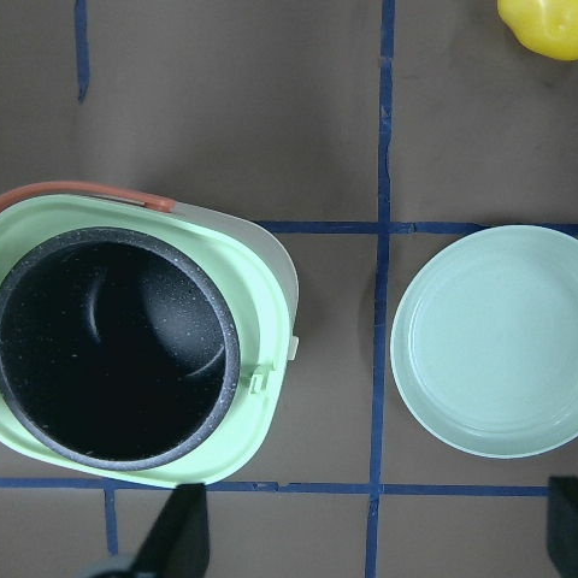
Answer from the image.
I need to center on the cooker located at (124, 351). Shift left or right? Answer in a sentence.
The lateral correction needed for the cooker located at (124, 351) is to the left.
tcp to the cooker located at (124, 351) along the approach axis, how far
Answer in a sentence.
Measured along the approach axis, the fingertips are short of the cooker located at (124, 351) by 25.5 cm.
